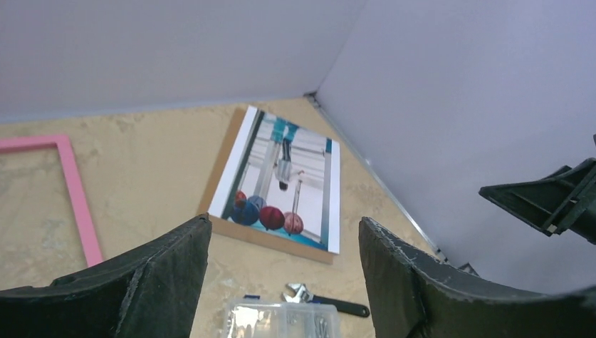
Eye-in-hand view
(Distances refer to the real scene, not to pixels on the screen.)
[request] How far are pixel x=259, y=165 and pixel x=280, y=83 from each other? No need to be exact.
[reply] 0.33 meters
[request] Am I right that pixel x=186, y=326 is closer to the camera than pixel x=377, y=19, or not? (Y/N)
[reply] Y
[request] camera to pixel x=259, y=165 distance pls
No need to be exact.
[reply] 0.76 meters
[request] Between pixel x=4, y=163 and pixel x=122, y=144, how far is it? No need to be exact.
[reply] 0.18 meters
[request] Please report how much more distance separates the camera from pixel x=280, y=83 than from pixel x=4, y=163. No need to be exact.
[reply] 0.43 meters
